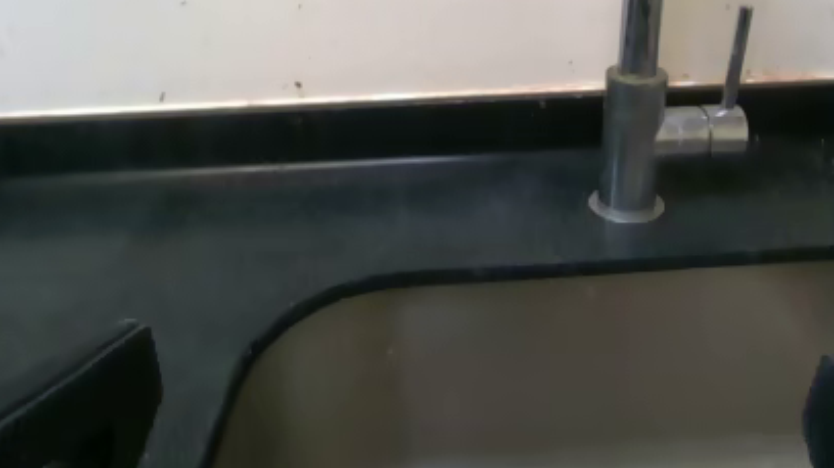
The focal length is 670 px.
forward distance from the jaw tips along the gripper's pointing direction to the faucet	327 mm
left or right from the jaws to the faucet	right
